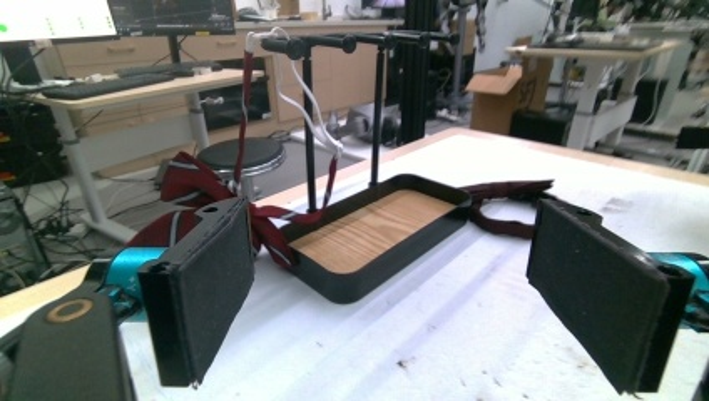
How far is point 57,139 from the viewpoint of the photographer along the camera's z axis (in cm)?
213.0

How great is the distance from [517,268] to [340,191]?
0.771 ft

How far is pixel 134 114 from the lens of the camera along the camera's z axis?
2.082m

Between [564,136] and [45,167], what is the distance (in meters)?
2.992

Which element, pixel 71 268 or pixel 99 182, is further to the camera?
pixel 99 182

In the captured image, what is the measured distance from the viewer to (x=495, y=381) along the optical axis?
0.733 ft

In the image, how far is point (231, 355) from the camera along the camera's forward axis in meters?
0.245

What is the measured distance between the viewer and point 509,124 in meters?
2.205

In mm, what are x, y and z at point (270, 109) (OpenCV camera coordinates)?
(-694, -746, 2969)

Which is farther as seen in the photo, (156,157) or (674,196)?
(156,157)

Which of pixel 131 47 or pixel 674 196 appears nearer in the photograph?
pixel 674 196

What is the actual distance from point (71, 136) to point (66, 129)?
0.094 feet

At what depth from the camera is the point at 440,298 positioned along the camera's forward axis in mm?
292

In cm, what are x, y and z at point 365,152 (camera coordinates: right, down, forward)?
(6.9, -31.7, 242.1)

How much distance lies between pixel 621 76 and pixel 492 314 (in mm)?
2941

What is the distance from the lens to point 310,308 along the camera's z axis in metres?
0.285

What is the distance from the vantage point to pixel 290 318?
275mm

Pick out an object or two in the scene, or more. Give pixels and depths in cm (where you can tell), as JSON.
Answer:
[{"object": "white cord", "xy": [336, 147]}, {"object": "black tray", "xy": [377, 243], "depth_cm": 34.8}]
